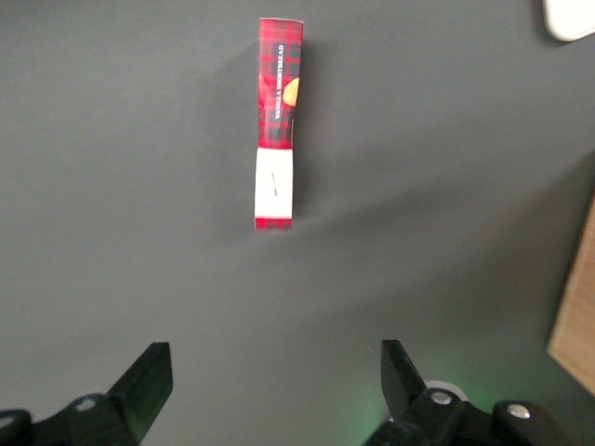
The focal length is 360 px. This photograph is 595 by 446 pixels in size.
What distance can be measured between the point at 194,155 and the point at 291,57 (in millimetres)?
184

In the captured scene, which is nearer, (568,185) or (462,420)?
(462,420)

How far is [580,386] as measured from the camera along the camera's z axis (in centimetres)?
62.1

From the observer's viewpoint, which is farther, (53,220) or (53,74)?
(53,220)

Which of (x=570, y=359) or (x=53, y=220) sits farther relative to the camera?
(x=570, y=359)

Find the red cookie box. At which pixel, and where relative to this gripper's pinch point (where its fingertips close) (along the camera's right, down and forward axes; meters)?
(277, 122), offset (-0.011, -0.159, 0.200)

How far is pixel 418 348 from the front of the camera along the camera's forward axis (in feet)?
1.889

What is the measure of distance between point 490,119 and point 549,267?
0.251m

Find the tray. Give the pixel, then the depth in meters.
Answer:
[569,19], 0.433 meters

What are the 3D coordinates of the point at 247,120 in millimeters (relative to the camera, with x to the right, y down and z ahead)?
(-65, -134, 450)

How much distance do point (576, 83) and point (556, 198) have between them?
0.497 feet

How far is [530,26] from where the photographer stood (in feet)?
1.423

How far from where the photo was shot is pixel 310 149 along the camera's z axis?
1.524 feet

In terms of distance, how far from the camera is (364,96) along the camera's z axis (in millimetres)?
448

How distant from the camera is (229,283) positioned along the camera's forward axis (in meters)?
0.520

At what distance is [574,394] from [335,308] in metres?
0.464

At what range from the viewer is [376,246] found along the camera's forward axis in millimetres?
514

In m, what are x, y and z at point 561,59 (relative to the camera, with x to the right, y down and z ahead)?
(0.325, -0.211, 0.448)

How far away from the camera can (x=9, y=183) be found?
0.458 meters
